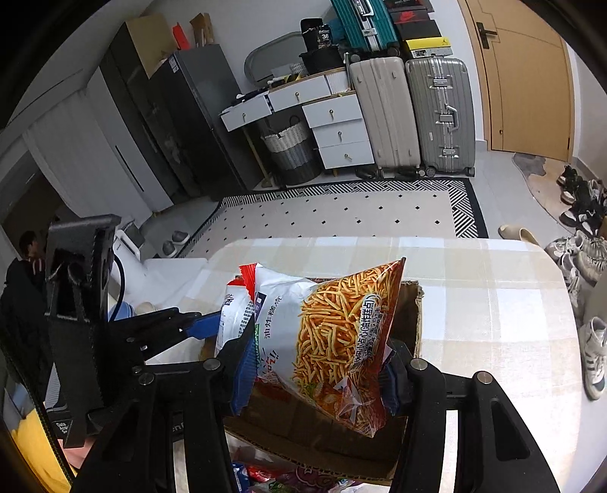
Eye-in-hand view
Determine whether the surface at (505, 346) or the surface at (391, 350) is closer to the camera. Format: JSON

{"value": "surface at (391, 350)"}

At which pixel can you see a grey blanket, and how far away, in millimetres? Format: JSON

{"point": null, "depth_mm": null}

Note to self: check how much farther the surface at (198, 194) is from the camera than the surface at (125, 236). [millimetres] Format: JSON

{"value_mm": 1586}

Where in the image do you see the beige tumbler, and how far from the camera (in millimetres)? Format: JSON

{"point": null, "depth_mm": null}

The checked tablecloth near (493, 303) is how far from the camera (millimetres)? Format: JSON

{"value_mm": 249}

